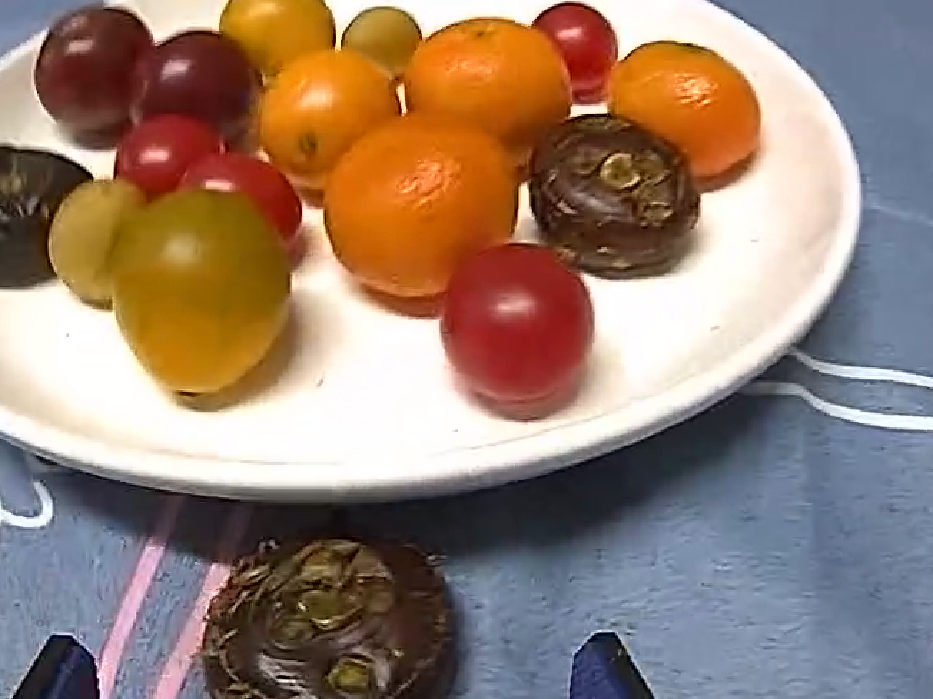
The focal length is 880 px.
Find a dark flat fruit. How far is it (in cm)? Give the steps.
Position in the image: (328, 649)
Edges: (199, 652), (458, 652)
Size in pixels = 458 - 199 = 259 px
Physical size ≈ 4.2 cm
Distance from the camera = focal length × physical size / size in pixels = 880 × 4.2 / 259 = 14.3 cm
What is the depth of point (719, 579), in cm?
15.2
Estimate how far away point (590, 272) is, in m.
0.205
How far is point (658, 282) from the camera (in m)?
0.199
